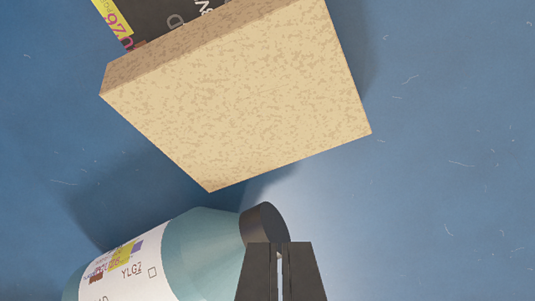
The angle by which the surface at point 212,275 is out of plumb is 52 deg.
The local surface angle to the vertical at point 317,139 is 74 deg.
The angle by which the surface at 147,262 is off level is 63 deg.
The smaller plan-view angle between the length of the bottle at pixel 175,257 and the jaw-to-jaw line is 32 deg.
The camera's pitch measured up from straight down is 35 deg.
